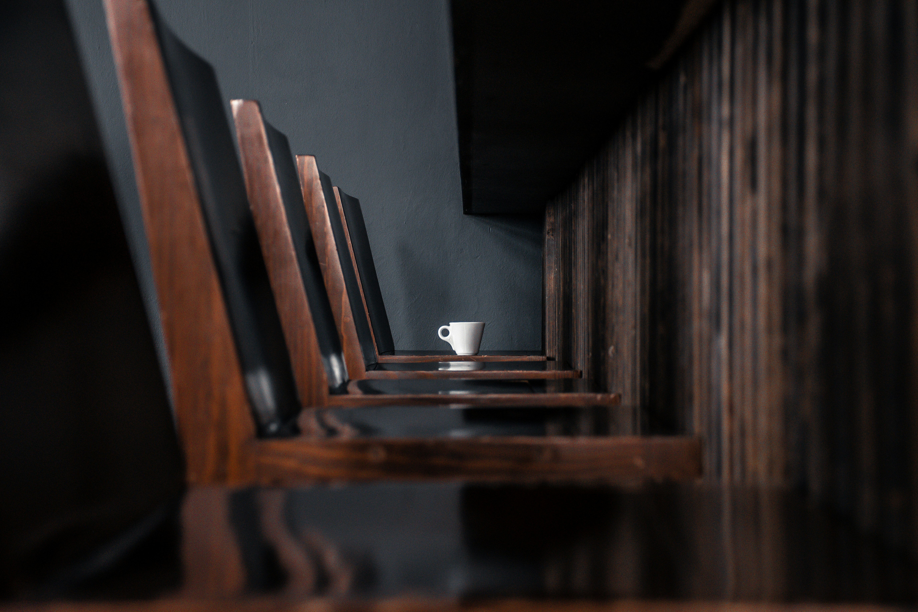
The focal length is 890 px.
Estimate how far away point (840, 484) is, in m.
0.630
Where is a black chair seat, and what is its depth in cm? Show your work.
Position in the image: (466, 366)
Endpoints: (367, 368), (562, 368)
Size in pixels = 562 − 367 = 195 px
Real size ≈ 34.7 cm
Distance = focal length × real size / size in pixels = 890 × 34.7 / 195 = 158.4 cm
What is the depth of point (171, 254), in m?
0.829
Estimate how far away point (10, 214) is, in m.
0.649
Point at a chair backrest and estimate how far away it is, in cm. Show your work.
Position in the image: (290, 254)
Endpoints: (249, 100), (323, 403)
Size in pixels = √((323 − 249)² + (403 − 100)²) = 312 px
Real size ≈ 40.4 cm
Distance = focal length × real size / size in pixels = 890 × 40.4 / 312 = 115.2 cm
